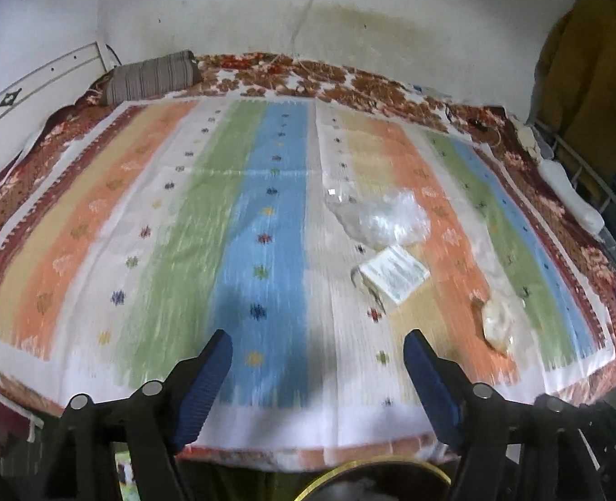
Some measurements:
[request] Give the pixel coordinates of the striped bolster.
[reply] column 152, row 75
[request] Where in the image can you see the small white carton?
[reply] column 392, row 273
